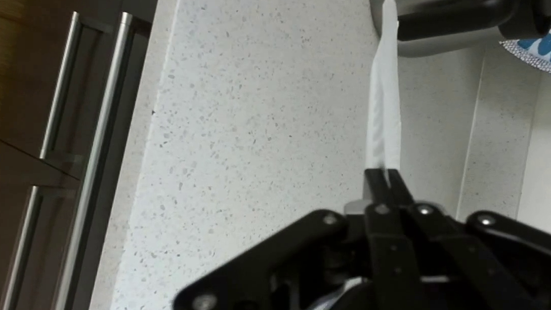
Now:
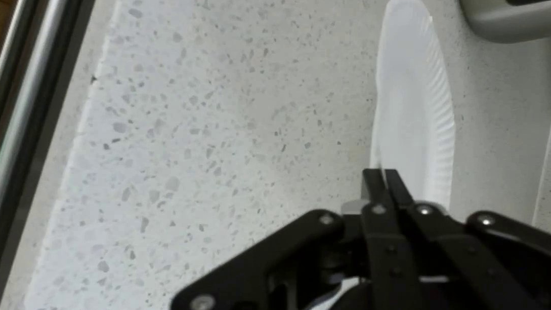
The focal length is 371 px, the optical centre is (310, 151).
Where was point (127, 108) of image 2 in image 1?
[169, 125]
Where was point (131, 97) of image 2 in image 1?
[171, 120]
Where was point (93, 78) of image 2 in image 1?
[152, 111]
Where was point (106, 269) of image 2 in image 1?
[163, 209]
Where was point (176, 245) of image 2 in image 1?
[196, 197]
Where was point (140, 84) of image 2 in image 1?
[175, 112]
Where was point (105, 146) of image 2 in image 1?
[160, 145]
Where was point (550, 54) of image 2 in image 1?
[468, 55]
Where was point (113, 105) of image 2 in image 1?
[163, 125]
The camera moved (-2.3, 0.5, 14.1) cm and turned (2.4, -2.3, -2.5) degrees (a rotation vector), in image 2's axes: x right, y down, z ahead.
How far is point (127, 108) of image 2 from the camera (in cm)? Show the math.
Match in image 1: (169, 125)
Lens distortion: small
Without the rotation = (169, 125) rotated by (-2.4, 2.3, 2.5) degrees = (187, 135)
Parallax in x = 187 - 127 = 60 px
Pixels from centre = 187 - 310 = -123 px
Depth = (focal length × move right - pixels from centre × move ahead) / parallax = (371 × (-2.3) - (-123) × 14.1) / 60 = (-853.3 - (-1734.3)) / 60 = 881 / 60 = 14.7 cm
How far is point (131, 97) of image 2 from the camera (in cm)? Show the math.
Match in image 1: (171, 120)
Lens distortion: small
Without the rotation = (171, 120) rotated by (-2.4, 2.3, 2.5) degrees = (189, 130)
Parallax in x = 189 - 131 = 58 px
Pixels from centre = 189 - 310 = -121 px
Depth = (focal length × move right - pixels from centre × move ahead) / parallax = (371 × (-2.3) - (-121) × 14.1) / 58 = (-853.3 - (-1706.1)) / 58 = 852.8 / 58 = 14.7 cm
